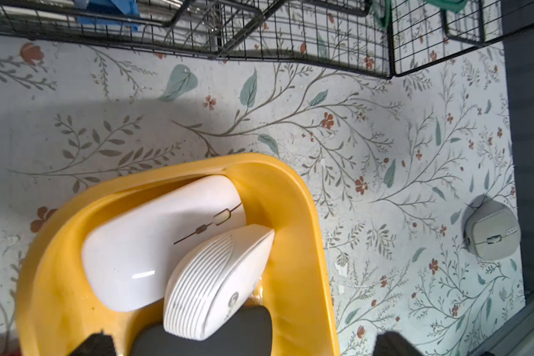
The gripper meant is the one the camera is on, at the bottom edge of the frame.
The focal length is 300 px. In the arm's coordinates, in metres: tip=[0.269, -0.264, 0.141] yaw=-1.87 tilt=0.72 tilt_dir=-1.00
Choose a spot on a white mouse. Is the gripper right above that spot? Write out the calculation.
White mouse: at (136, 247)
Spot straight below the gripper: (174, 289)
Error right in the picture ≈ -0.013 m
Error up in the picture ≈ 0.019 m
Picture right, in the arm's axes = (cos(yaw), sin(yaw)) = (cos(-1.87), sin(-1.87)) = (-0.295, -0.956)
Picture up, in the arm's axes = (-sin(yaw), cos(yaw)) = (0.956, -0.295)
Move = error right · picture right + error up · picture up = -0.013 · (-0.295, -0.956) + 0.019 · (0.956, -0.295) = (0.022, 0.007) m
New position = tip + move = (0.269, -0.264) + (0.022, 0.007) = (0.291, -0.257) m
Distance to move = √(0.022² + 0.007²) = 0.023 m
Lined up (within 0.02 m)? 0.023 ≥ 0.02, so no
